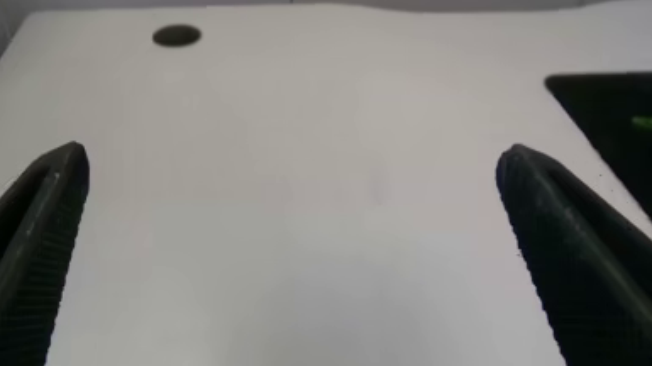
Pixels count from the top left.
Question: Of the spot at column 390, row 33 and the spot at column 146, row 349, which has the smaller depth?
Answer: the spot at column 146, row 349

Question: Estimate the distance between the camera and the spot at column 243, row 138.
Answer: 0.502 m

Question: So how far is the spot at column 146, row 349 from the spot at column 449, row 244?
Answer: 0.230 m

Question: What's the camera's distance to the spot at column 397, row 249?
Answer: 0.415 m

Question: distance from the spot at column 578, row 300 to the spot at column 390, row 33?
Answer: 0.616 m

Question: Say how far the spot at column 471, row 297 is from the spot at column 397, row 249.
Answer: 0.060 m

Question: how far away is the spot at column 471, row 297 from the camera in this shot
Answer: 0.389 m

